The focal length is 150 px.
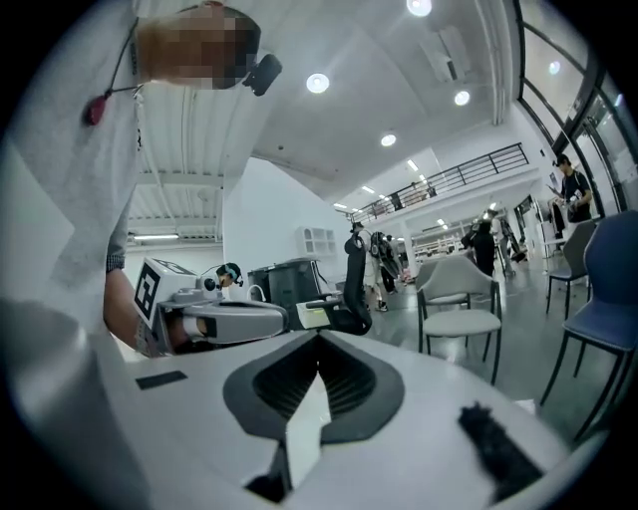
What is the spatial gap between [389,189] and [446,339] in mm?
7087

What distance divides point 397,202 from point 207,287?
6.826 m

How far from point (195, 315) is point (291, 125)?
18.453 feet

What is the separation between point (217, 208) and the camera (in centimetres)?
273.1

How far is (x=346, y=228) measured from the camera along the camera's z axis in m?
4.311

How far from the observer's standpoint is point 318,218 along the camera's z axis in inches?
145.09

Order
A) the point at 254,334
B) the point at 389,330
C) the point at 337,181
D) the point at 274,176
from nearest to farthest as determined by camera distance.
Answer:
the point at 254,334, the point at 389,330, the point at 274,176, the point at 337,181

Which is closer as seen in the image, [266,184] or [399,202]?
[266,184]

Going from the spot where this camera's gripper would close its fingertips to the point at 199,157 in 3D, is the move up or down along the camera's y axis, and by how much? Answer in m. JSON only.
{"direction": "up", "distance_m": 1.376}

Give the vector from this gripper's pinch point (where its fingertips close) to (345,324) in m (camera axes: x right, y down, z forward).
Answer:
(0.181, 0.436, 0.897)

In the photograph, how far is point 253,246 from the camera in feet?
7.998

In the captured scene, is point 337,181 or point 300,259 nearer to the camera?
point 300,259

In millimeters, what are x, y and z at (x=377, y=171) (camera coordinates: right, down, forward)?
(2599, -3866, 6158)

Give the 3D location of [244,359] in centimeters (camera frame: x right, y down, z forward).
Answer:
(-3.9, 5.3, 6.3)

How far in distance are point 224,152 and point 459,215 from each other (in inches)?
282.41

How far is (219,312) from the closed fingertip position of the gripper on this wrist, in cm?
9.4

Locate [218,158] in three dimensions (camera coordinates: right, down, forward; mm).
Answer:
(-1421, -1348, 1636)

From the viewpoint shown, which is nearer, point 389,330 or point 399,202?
point 389,330

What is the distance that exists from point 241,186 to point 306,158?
184.75 inches

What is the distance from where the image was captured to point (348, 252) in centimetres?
142.0

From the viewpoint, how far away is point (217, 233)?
3.433m

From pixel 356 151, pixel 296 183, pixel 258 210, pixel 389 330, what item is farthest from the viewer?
pixel 356 151

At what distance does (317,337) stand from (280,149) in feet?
20.488

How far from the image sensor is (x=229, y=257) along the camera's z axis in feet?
5.222

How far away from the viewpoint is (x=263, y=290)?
1965mm

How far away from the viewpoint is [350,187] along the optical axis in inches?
269.99

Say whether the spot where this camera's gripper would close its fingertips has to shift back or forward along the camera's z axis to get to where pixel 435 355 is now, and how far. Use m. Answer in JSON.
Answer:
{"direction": "forward", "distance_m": 0.831}
